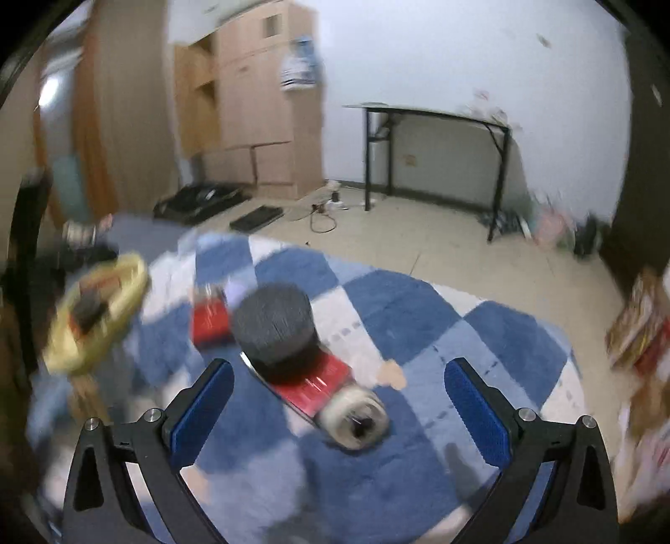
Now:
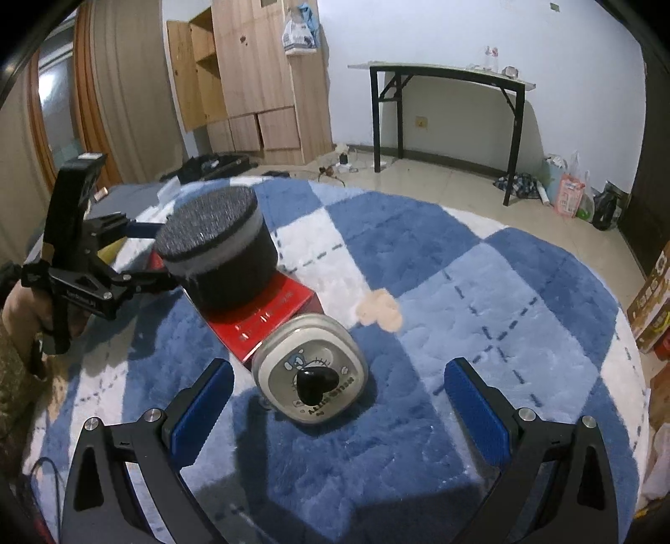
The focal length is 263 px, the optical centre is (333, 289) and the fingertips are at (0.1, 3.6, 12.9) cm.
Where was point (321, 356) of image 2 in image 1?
[365, 411]
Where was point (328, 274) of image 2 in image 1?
[352, 348]
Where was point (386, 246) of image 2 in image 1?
[393, 326]
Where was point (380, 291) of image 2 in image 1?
[390, 361]
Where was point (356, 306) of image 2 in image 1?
[374, 372]
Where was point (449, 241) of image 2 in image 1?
[438, 320]
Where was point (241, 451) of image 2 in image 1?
[308, 471]
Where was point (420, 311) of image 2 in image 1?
[417, 375]
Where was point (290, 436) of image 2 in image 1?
[340, 457]
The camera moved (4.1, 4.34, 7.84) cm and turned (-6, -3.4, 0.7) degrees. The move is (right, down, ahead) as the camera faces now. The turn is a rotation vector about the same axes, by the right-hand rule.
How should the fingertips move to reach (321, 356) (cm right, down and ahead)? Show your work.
In image 1: (365, 411)
Lens distortion: small
Corrected for the turn = (365, 411) rotated by (6, 3.4, -0.7) degrees = (381, 379)
Parallax in x = 381 - 321 = 60 px
Pixels from centre = 381 - 333 = 48 px
Depth = (focal length * move right - pixels from centre * move ahead) / parallax = (263 * 4.1 - 48 * 7.84) / 60 = (1078.3 - 376.32) / 60 = 701.98 / 60 = 11.7 cm
Right of the camera = (x - centre x) * depth / focal length = (321 - 333) * 11.7 / 263 = -0.5 cm
Down from the camera = (y - centre y) * depth / focal length = (356 - 289) * 11.7 / 263 = 3.0 cm
Offset = (right, down, depth) - fingertips = (-0.5, 3.0, 11.7) - (0.1, 3.6, 12.9) = (-0.6, -0.6, -1.2) cm
Between the fingers? yes
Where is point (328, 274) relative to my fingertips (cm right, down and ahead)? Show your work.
In image 1: (352, 348)
Lens distortion: small
Corrected for the turn = (352, 348) rotated by (6, 3.4, -0.7) degrees = (368, 320)
Parallax in y = 320 - 274 = 46 px
Pixels from centre = 320 - 289 = 31 px
Depth = (focal length * move down - pixels from centre * move ahead) / parallax = (263 * 4.34 - 31 * 7.84) / 46 = (1141.42 - 243.04) / 46 = 898.38 / 46 = 19.5 cm
Right of the camera = (x - centre x) * depth / focal length = (328 - 333) * 19.5 / 263 = -0.4 cm
Down from the camera = (y - centre y) * depth / focal length = (274 - 289) * 19.5 / 263 = -1.1 cm
Offset = (right, down, depth) - fingertips = (-0.4, -1.1, 19.5) - (0.1, 3.6, 12.9) = (-0.5, -4.7, 6.6) cm
Between the fingers? no
